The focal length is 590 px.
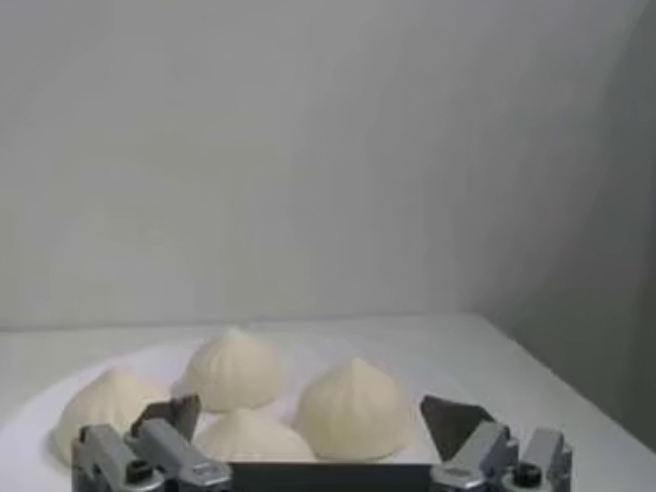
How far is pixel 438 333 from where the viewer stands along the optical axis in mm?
630

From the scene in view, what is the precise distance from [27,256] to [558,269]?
0.628 metres

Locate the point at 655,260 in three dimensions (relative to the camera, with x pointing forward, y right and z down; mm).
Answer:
(736, 395, 18)

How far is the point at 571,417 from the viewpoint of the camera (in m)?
0.439

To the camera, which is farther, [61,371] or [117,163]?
[117,163]

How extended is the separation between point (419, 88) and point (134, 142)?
321 millimetres

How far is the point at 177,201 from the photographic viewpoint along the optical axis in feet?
2.160

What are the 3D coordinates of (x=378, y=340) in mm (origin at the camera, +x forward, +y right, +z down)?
(610, 51, 98)

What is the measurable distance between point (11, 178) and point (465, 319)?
0.539 m

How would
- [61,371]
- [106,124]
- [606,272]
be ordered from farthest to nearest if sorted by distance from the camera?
[606,272] > [106,124] > [61,371]

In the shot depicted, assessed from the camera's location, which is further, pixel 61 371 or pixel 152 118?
pixel 152 118

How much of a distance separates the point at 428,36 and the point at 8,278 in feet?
1.799

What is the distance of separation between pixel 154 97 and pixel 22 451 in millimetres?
408

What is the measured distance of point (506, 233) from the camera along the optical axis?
707mm

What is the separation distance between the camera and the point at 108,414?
350 millimetres

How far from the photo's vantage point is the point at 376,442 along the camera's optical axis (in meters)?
0.366

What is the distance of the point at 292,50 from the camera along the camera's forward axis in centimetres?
64.2

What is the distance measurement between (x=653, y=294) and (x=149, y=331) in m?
0.610

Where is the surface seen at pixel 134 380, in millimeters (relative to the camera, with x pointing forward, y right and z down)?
(378, -129, 89)

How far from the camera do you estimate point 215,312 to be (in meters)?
0.685

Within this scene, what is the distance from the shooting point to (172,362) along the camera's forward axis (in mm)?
509

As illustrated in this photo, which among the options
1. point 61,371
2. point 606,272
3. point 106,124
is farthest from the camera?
point 606,272

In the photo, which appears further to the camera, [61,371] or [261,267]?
[261,267]
